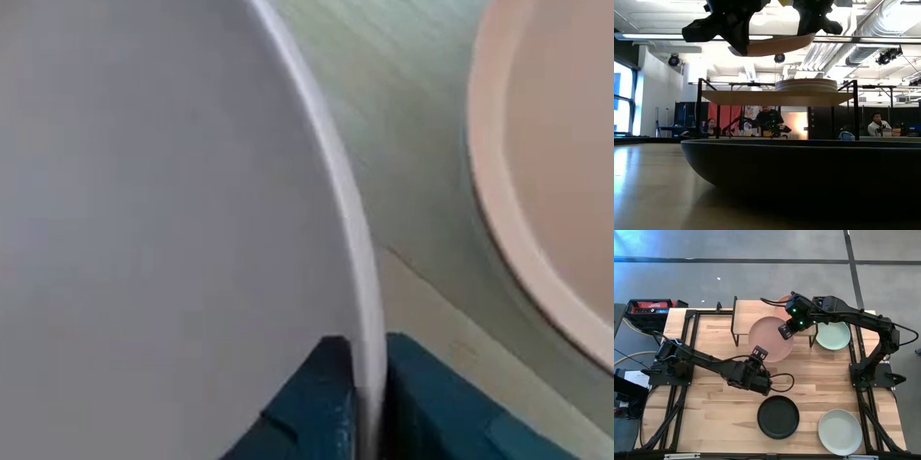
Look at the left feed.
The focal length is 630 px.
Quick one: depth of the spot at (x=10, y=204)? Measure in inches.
7.4 inches

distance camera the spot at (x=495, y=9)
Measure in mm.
197 millimeters

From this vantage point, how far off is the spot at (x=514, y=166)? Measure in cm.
19.8 centimeters

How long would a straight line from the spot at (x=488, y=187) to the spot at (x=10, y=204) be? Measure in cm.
14.5 centimeters

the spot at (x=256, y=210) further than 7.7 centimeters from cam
yes

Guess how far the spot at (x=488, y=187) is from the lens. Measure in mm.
192 millimeters

